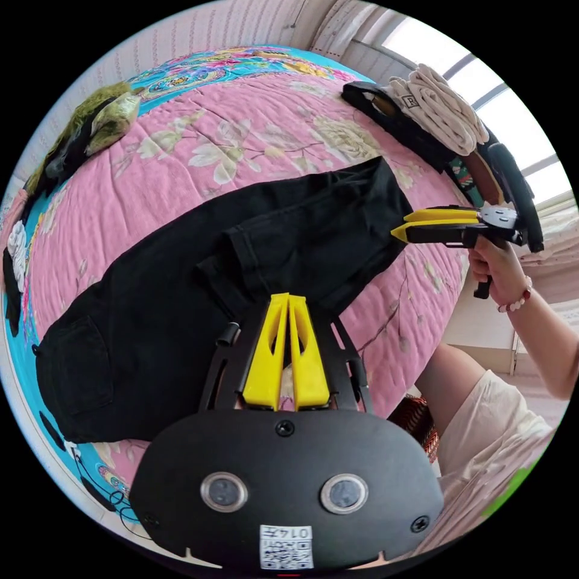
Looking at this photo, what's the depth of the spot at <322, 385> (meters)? about 0.065 m
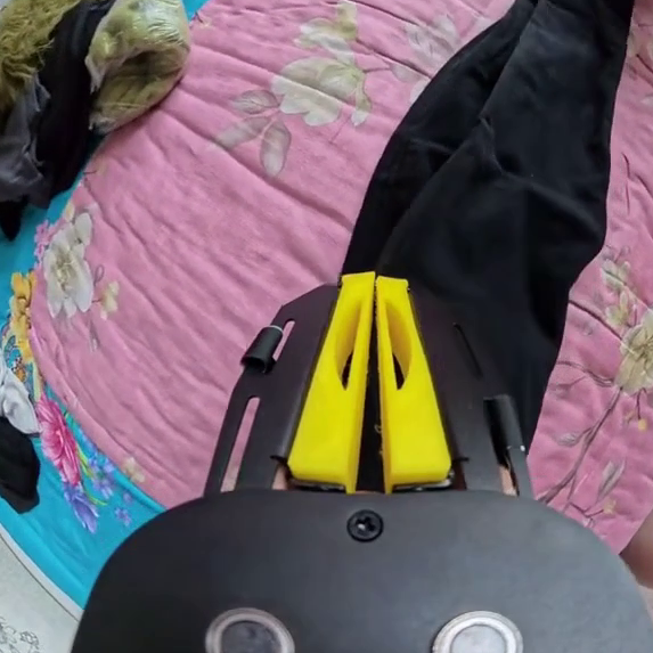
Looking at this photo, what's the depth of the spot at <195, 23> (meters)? about 0.248 m
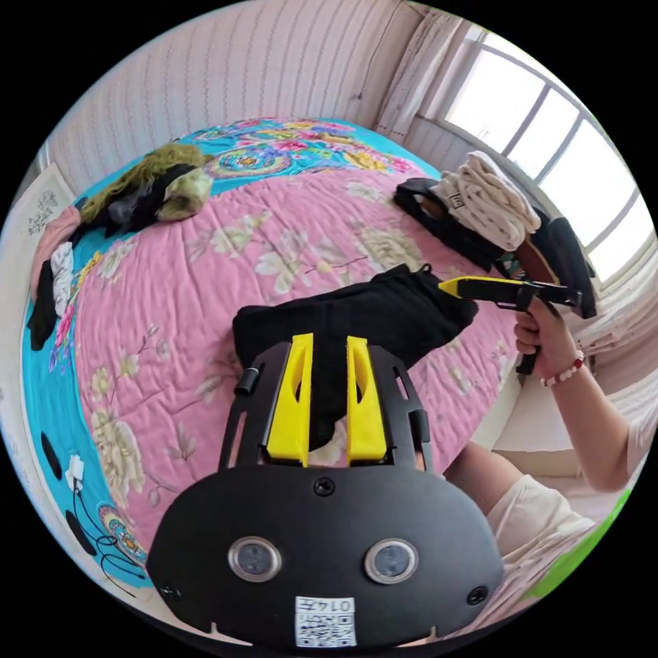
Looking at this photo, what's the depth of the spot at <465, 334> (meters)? about 0.361 m
